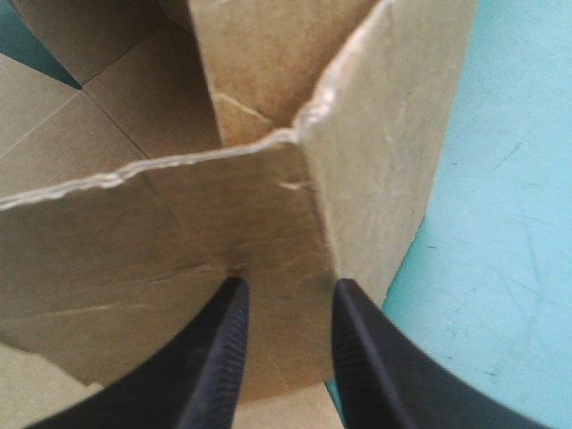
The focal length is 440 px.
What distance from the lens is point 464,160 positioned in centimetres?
26.9

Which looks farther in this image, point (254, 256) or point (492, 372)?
point (492, 372)

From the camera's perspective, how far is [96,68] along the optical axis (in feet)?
1.17

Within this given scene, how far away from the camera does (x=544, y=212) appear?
0.24m

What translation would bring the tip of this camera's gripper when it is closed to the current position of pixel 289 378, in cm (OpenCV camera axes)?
(0.1, 5.5, 8.6)

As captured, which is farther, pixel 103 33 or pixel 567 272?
pixel 103 33

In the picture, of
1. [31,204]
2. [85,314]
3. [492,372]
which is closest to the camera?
[31,204]

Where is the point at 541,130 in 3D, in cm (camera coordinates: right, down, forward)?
(15.3, -3.8, 26.6)

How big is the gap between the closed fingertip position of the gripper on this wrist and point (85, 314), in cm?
6.0

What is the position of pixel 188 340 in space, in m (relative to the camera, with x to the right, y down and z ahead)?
(-0.019, 0.028, 0.085)

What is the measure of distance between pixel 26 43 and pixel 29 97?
54 mm

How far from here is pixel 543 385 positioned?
0.21 m

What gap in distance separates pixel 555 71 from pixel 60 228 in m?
0.30

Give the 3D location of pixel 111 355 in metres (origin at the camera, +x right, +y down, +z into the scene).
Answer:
(-0.060, 0.056, 0.154)

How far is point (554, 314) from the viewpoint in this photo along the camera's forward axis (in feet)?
0.73

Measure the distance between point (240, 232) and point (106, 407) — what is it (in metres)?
0.05

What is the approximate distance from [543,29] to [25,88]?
395 millimetres

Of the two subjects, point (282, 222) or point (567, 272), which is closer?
point (282, 222)

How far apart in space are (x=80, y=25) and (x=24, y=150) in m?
0.11

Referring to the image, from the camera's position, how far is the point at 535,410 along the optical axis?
0.21m

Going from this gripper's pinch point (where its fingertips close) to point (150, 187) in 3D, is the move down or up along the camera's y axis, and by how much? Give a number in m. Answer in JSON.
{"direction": "up", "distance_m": 0.033}

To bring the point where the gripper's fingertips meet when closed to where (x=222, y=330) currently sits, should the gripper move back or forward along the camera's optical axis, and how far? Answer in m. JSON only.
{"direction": "back", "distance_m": 0.033}

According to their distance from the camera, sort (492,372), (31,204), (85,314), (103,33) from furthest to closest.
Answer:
(103,33) → (492,372) → (85,314) → (31,204)

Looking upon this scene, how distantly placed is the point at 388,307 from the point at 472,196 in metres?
0.08

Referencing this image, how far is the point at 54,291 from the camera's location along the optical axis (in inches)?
4.66

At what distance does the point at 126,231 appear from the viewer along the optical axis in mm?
101

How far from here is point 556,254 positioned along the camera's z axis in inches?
9.23
